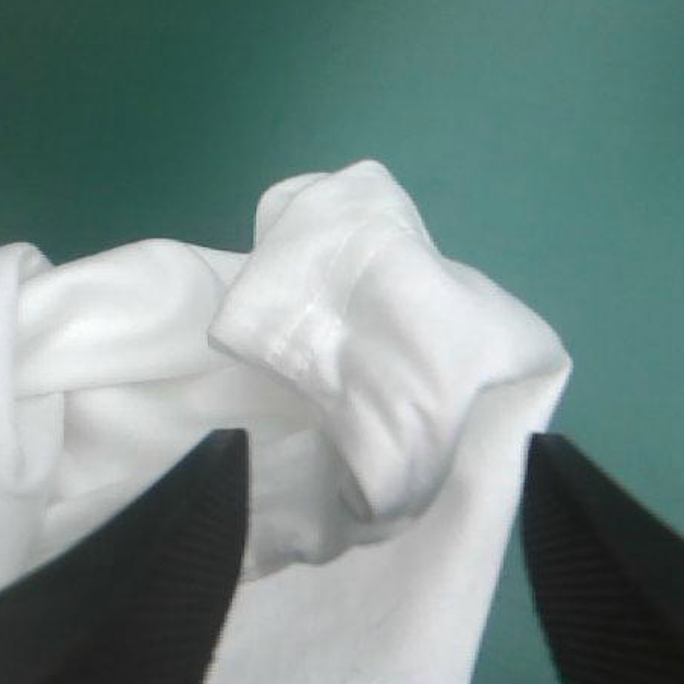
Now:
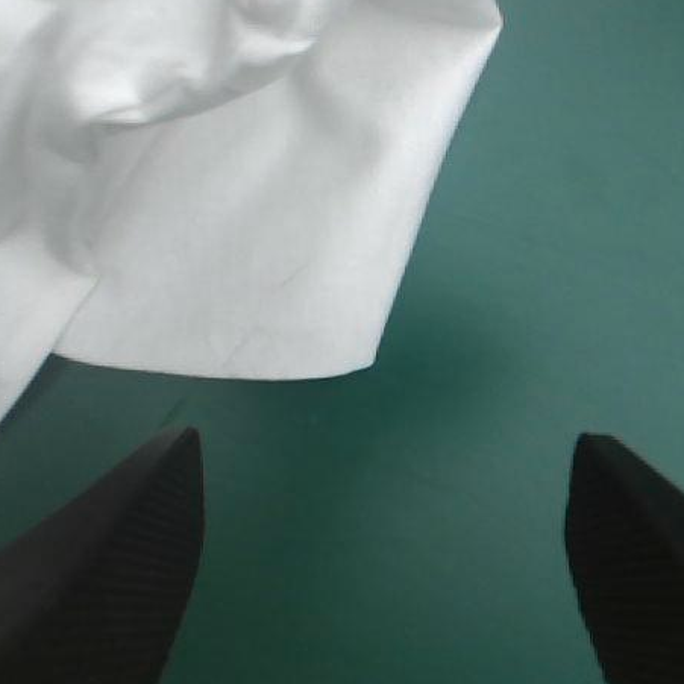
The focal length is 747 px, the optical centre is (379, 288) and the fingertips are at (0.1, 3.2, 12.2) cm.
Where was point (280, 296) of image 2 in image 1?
[376, 636]
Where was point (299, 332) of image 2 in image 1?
[396, 673]
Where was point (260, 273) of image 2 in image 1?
[356, 614]
